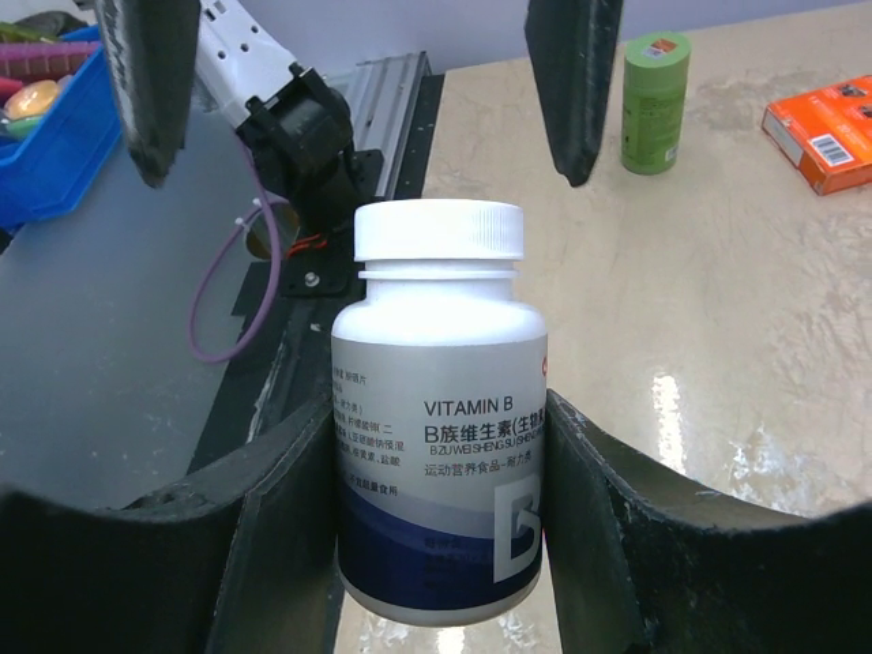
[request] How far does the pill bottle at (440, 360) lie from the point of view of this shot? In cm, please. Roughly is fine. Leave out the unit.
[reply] 10
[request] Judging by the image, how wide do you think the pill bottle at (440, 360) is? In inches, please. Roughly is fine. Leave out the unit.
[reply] 2
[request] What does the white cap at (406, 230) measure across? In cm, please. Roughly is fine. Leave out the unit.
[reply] 1
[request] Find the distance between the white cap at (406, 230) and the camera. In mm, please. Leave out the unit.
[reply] 106
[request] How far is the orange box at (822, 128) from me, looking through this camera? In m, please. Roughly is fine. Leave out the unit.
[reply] 0.44
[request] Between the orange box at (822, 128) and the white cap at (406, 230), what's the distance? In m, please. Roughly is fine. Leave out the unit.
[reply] 0.48
